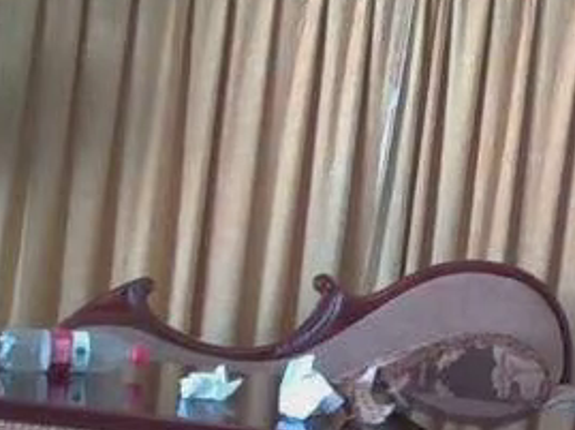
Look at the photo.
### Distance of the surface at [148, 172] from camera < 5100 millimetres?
Yes

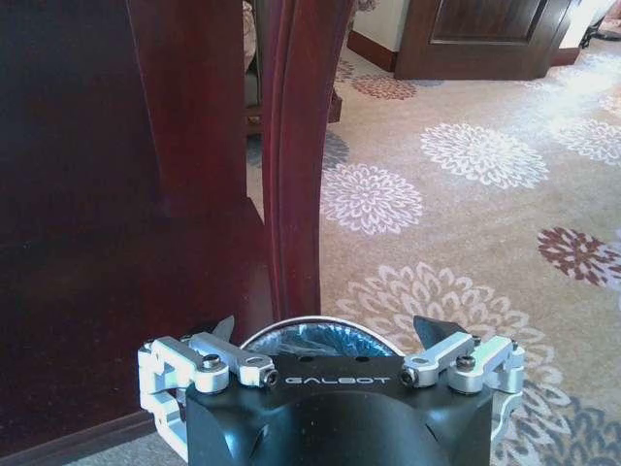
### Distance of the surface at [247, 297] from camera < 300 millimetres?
No

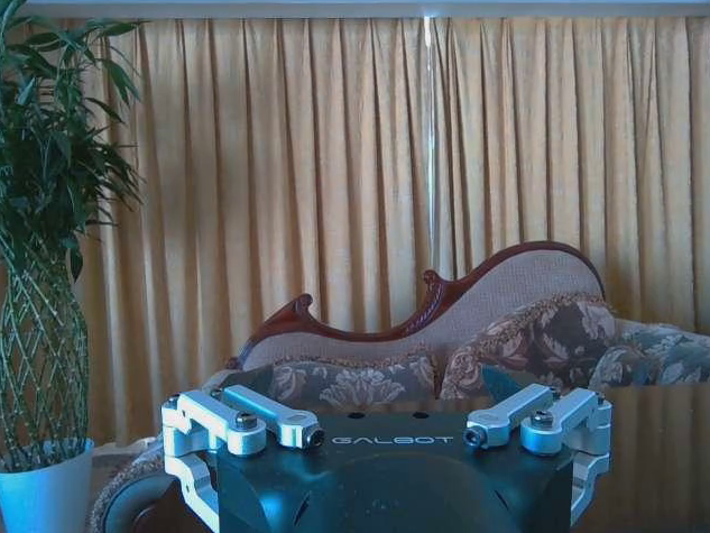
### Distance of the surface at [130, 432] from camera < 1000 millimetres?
No

